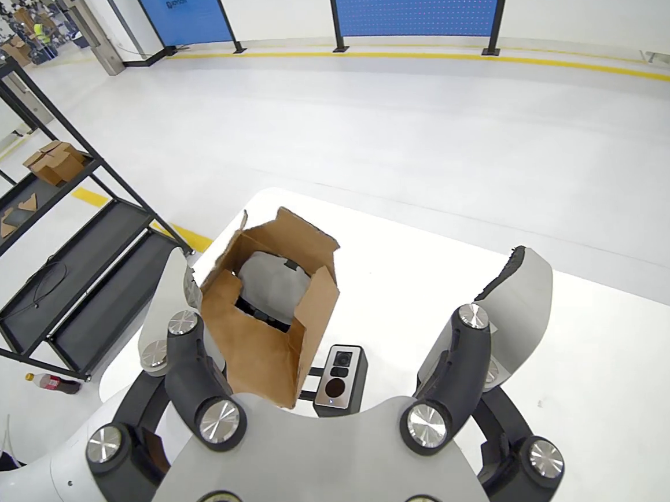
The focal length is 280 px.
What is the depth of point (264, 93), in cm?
251.7
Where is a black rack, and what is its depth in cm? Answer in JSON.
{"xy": [100, 253], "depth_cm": 113.9}
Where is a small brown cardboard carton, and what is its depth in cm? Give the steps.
Location: (262, 353)
Edge pixels: (206, 278), (326, 326)
Span in the image = sqrt((326 - 206)**2 + (326 - 278)**2) = 129 px
True span ~ 8.4 cm
Distance from the camera = focal length * true span / span in the image = 280 * 8.4 / 129 = 18.2 cm
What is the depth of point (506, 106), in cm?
180.3
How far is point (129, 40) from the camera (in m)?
3.257
